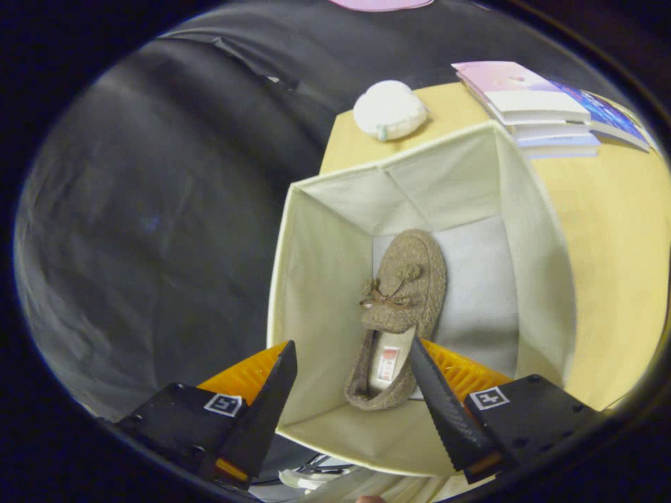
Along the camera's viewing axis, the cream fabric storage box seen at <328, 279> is 237 millimeters out.
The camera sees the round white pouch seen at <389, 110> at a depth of 321 millimeters.
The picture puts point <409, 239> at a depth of 252 millimeters.
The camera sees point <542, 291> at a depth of 107 millimeters.
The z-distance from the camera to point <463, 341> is 206 millimeters.
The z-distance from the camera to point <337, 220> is 263 millimeters.
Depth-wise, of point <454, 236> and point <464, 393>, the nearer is point <464, 393>.
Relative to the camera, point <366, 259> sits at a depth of 307 millimeters.
